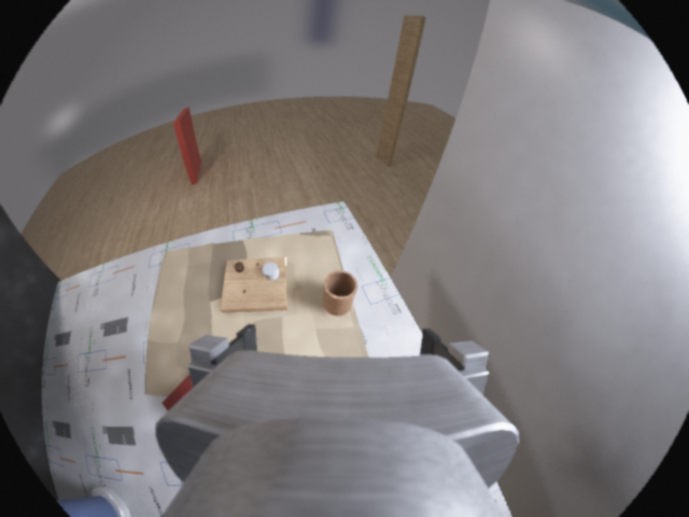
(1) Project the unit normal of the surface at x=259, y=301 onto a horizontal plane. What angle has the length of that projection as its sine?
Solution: 0 deg
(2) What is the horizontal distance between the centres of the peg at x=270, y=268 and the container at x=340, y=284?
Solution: 12.1cm
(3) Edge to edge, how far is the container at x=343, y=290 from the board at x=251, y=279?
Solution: 5.8cm
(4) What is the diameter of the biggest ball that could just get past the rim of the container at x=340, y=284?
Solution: 4.1cm
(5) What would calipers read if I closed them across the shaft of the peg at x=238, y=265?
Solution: 1.7cm
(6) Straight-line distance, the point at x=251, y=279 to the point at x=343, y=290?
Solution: 15.6cm
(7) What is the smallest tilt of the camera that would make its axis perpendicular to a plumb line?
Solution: 51 deg
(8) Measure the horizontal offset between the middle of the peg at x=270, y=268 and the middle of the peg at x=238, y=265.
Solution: 6.0cm
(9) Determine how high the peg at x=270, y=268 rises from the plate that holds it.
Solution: 1.6cm
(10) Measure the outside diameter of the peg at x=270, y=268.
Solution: 2.5cm
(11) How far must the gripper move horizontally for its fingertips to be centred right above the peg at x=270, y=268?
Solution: 20.0cm
